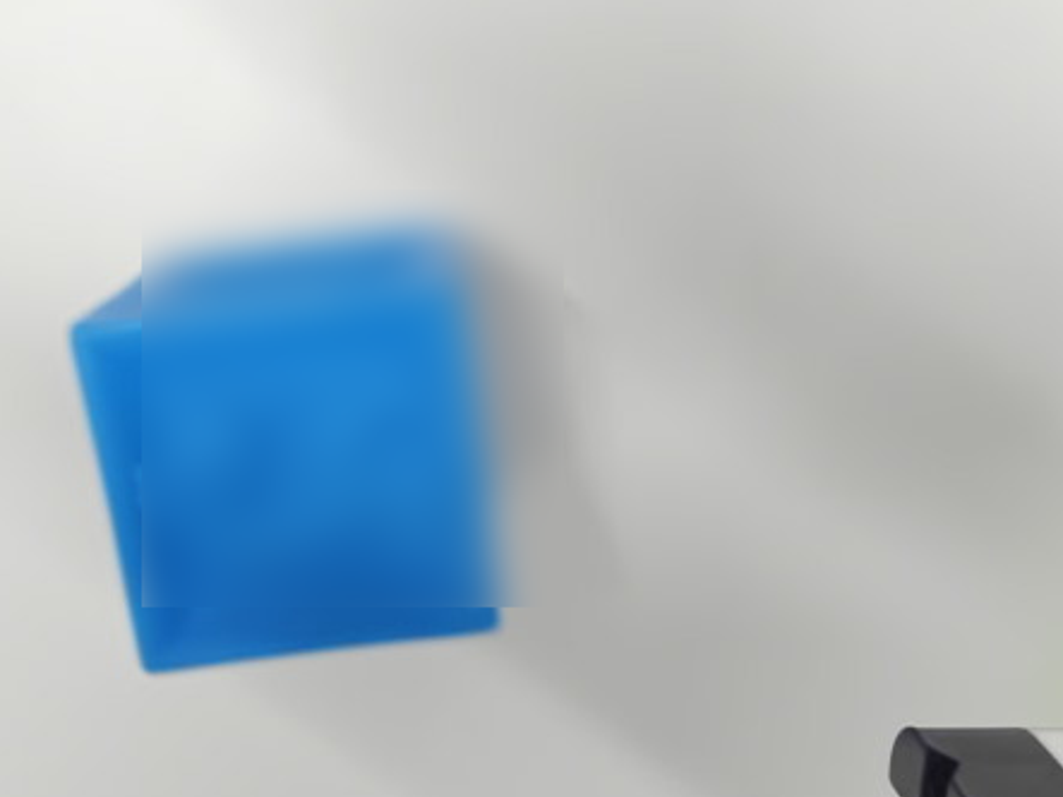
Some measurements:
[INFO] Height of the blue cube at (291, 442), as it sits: 2.0 inches
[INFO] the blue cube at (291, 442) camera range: 6.8 inches
